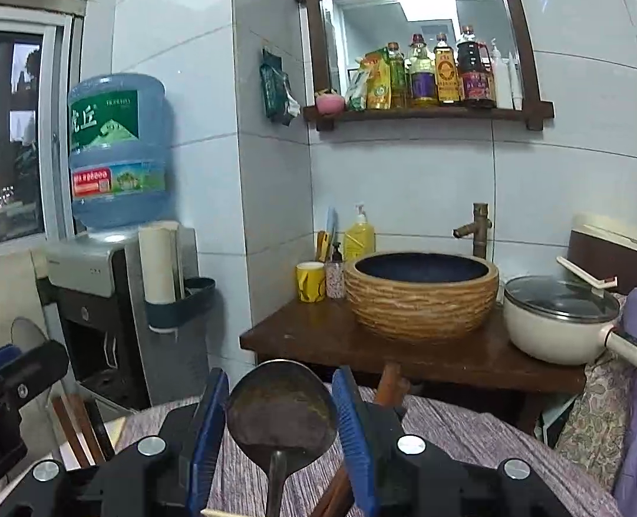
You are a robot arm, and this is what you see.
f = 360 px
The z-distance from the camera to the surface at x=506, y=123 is 91 centimeters.
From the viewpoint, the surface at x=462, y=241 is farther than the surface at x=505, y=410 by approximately 37 centimeters.
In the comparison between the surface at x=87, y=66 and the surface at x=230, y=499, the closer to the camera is the surface at x=230, y=499.
